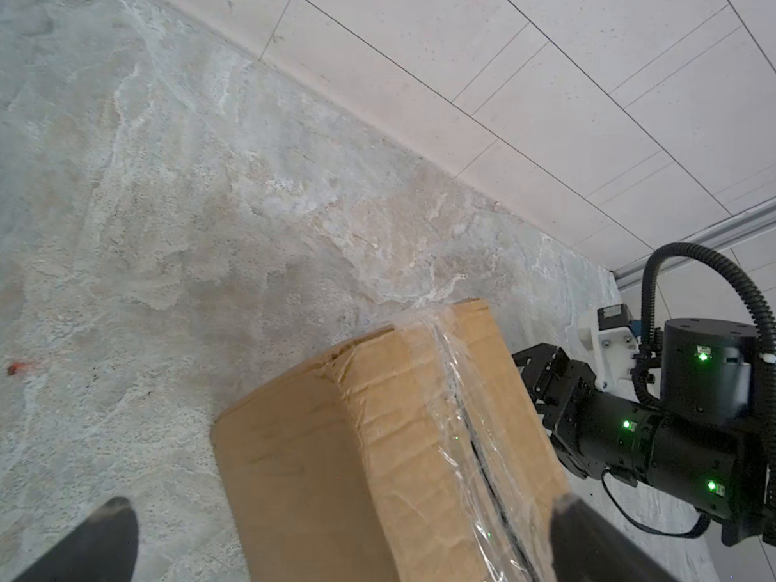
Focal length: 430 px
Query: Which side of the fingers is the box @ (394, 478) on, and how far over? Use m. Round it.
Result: Right: 0.02 meters
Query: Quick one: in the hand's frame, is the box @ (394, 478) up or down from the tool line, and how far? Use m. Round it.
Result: Down: 0.06 meters
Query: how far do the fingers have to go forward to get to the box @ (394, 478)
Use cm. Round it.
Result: Approx. 6 centimeters
